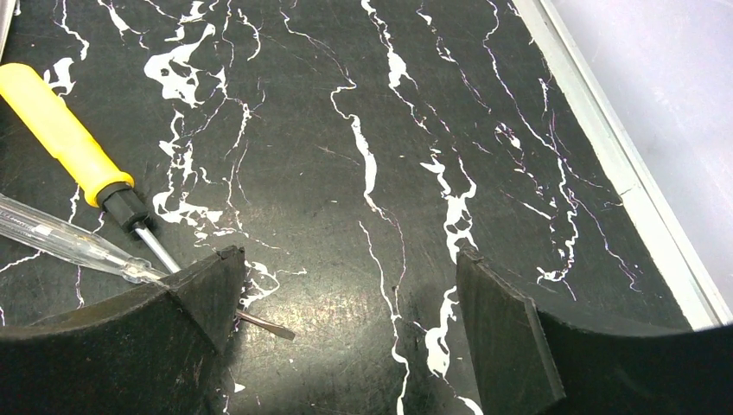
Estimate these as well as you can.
1. Is the yellow-handled screwdriver at (57, 129) sitting left or right of the fingertips? Tell me briefly.
Left!
2. How far must the end effector move forward until its tips are level with the yellow-handled screwdriver at (57, 129) in cm? Tell me briefly.
About 4.8 centimeters, forward only.
